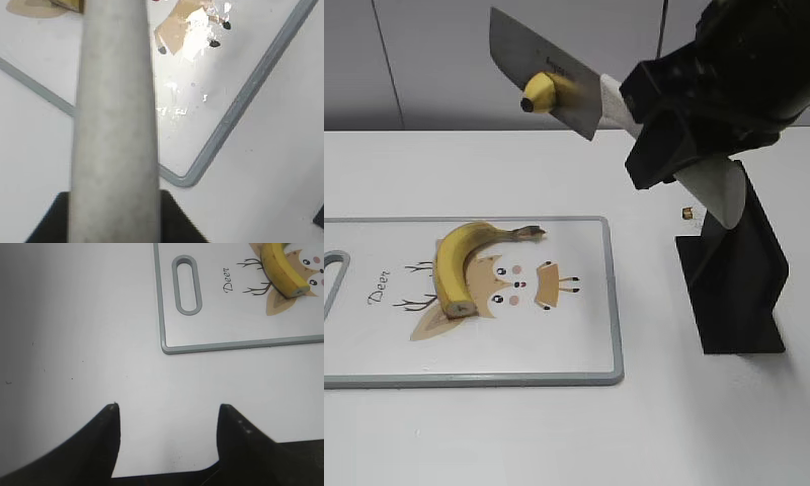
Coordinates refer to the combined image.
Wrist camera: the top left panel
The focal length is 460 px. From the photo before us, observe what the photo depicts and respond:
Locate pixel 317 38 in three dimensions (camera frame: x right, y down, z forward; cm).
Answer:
(10.9, -5.9, 34.0)

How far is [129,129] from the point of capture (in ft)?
0.295

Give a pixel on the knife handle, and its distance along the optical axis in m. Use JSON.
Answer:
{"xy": [115, 109], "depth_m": 0.090}

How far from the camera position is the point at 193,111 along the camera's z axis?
34.5cm

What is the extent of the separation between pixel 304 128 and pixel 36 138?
8.13 inches

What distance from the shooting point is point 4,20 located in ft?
1.233

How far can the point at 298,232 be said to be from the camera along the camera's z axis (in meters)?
0.335

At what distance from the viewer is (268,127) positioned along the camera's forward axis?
342 millimetres

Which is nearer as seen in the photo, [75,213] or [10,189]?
[75,213]

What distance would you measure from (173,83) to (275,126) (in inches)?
3.14

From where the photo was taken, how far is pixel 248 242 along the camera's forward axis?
340 millimetres

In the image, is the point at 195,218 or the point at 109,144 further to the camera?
the point at 195,218

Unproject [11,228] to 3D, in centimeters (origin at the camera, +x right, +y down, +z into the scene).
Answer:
(-12.5, 8.9, 37.3)

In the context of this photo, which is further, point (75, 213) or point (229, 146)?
point (229, 146)

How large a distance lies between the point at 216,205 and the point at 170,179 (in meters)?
0.039

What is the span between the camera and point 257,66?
33.8 centimetres

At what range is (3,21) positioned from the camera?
1.233ft
